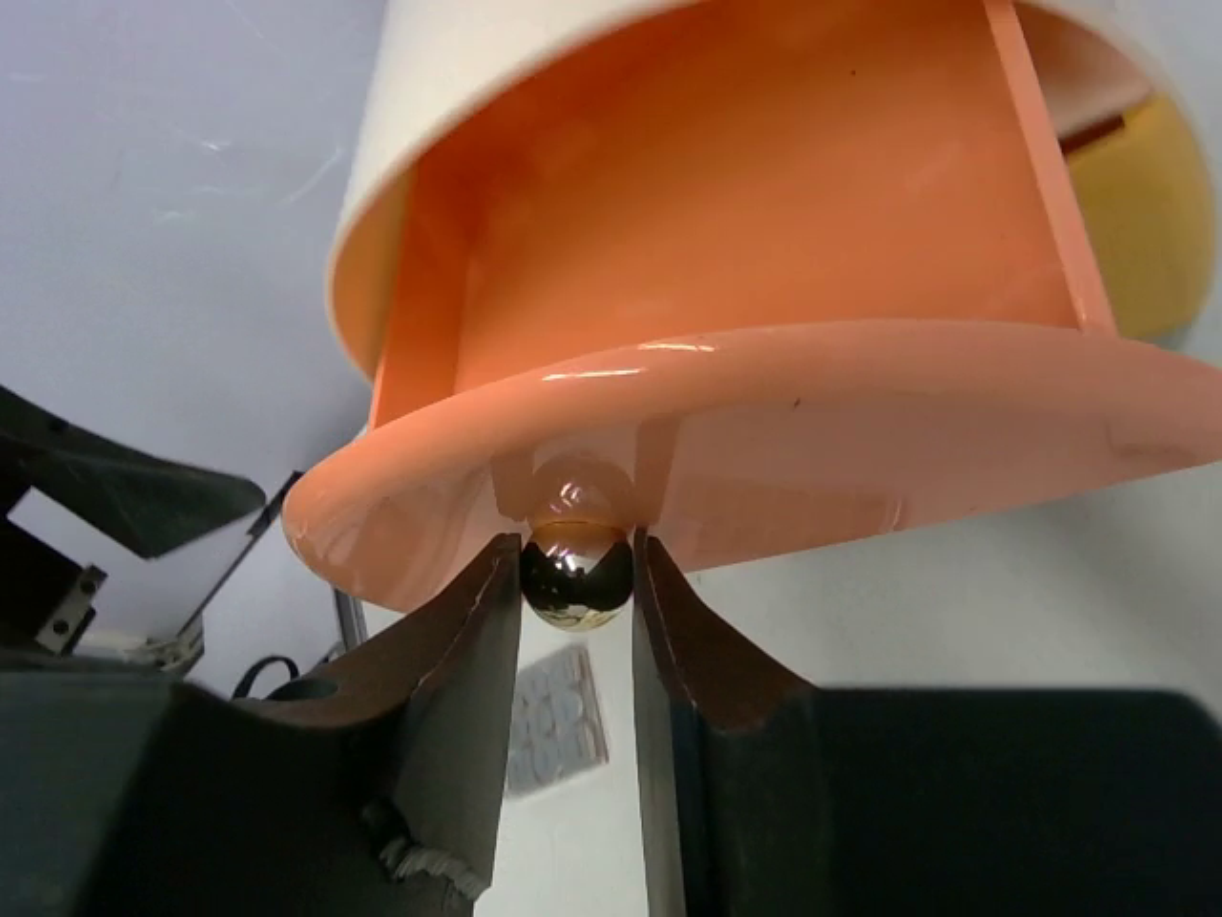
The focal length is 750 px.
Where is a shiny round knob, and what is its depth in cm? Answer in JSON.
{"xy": [575, 562], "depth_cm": 14.0}
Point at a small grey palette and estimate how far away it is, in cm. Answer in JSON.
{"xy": [558, 740], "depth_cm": 40.4}
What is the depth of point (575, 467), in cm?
12.3
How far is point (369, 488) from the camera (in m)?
0.131
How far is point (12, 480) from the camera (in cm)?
28.2
